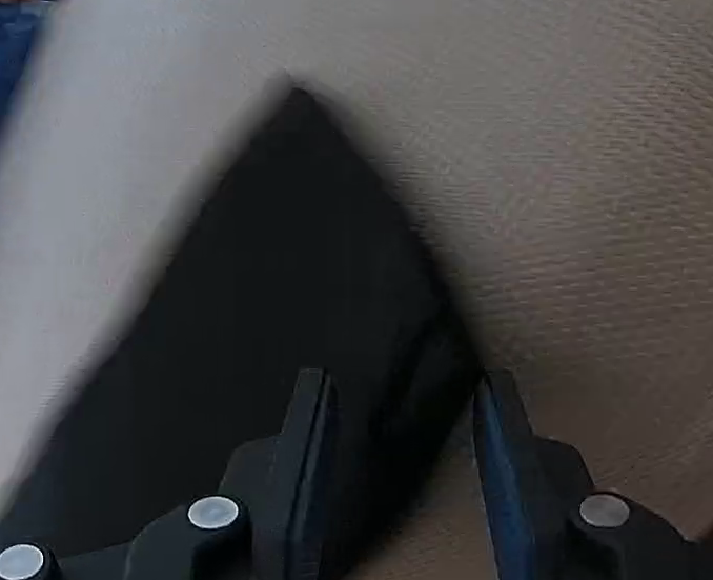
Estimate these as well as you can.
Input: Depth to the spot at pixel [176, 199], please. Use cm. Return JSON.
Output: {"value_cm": 25.5}
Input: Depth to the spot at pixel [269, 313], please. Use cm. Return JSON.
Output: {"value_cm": 19.0}
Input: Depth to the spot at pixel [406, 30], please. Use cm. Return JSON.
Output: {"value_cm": 18.5}
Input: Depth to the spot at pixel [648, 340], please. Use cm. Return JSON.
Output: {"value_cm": 12.3}
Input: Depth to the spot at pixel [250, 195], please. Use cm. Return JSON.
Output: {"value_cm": 21.4}
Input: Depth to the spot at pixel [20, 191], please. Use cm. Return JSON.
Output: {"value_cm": 44.5}
